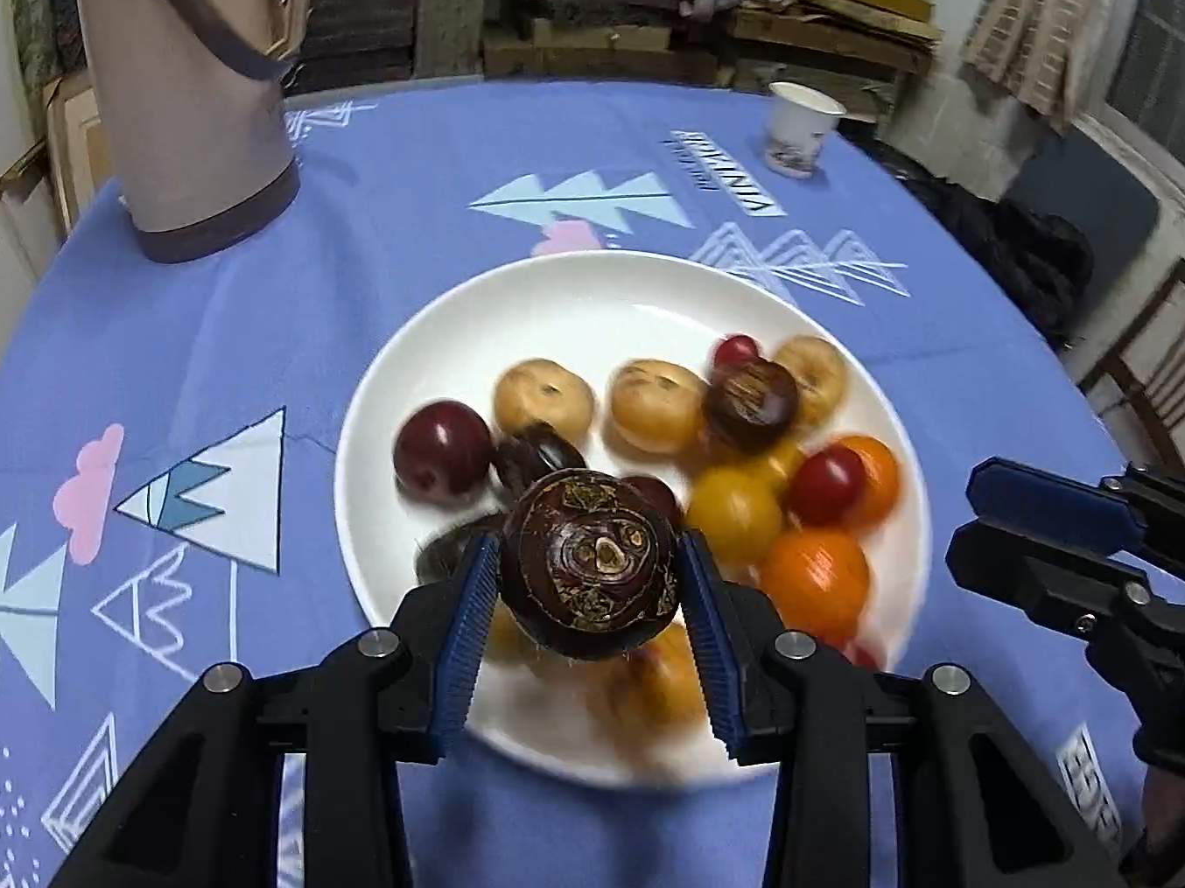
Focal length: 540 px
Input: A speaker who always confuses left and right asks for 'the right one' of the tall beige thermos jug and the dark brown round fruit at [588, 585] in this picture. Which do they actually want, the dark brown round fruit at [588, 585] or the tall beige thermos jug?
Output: the tall beige thermos jug
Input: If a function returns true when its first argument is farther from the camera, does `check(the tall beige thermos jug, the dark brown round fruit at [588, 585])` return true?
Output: yes
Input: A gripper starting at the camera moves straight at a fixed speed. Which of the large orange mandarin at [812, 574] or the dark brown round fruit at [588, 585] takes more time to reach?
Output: the large orange mandarin
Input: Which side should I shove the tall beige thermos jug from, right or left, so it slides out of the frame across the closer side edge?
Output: right
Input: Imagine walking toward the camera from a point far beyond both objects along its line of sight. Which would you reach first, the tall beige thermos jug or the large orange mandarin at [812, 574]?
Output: the tall beige thermos jug
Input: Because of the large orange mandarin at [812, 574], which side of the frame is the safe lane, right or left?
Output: left
